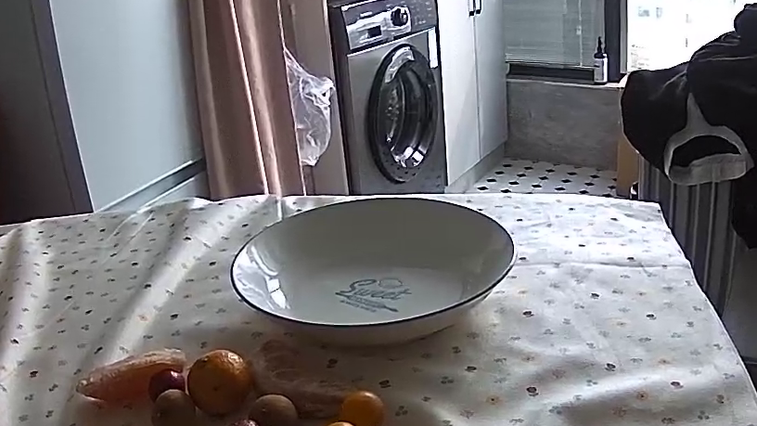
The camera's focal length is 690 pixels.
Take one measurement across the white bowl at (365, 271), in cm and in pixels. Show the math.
Actual size ≈ 19.8 cm
Opposite edges: (234, 284), (513, 258)
Size in pixels = √((513 - 234)² + (284 - 258)²) = 280 px
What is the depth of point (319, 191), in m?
1.886
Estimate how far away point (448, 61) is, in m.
2.346
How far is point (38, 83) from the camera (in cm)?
107.1
